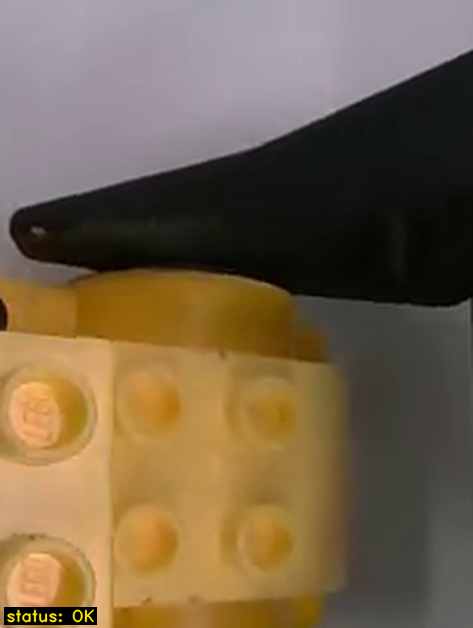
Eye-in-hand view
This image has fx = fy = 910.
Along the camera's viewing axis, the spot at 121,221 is 12.0 centimeters out.
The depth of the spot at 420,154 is 10.9 centimeters.
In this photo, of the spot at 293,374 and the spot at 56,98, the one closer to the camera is the spot at 293,374.
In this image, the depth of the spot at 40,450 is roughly 8.5 centimeters.
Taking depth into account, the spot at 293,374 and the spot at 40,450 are 4.0 centimeters apart.
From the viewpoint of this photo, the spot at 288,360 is 11.5 centimeters away.
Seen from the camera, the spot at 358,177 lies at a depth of 11.1 centimeters.
